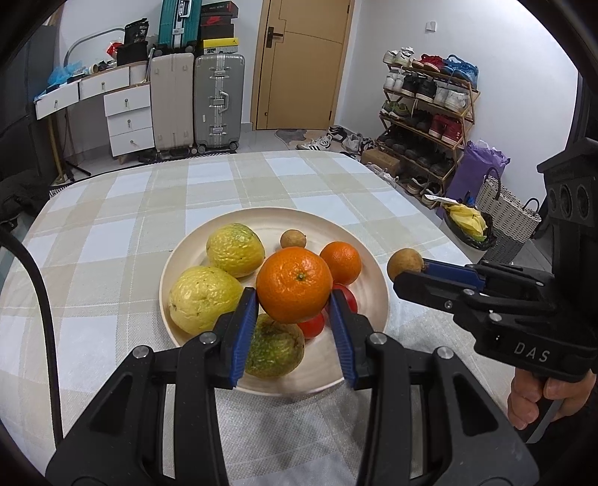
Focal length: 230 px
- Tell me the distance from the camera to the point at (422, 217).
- ~40.3cm
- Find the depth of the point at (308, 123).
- ~254.3cm
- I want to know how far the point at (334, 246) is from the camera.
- ~23.6cm
